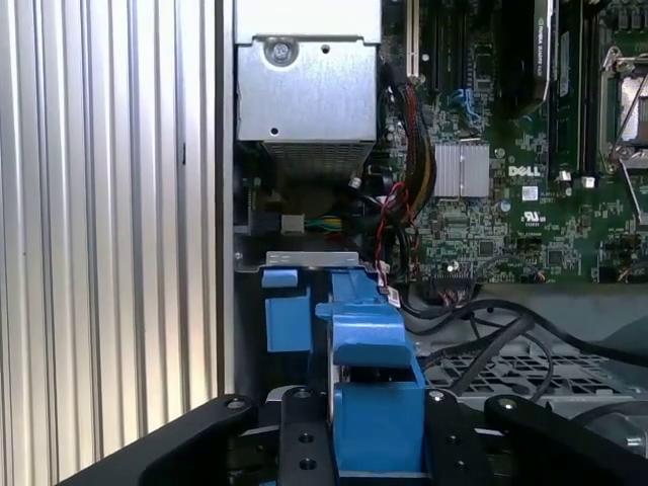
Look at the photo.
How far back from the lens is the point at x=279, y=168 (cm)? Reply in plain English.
It's about 24.6 cm away.

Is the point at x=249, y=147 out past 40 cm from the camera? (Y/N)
N

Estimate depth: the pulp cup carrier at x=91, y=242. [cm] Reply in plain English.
I don't see the pulp cup carrier anywhere in the frame.

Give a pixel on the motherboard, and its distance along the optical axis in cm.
x=507, y=203, 31.8 cm

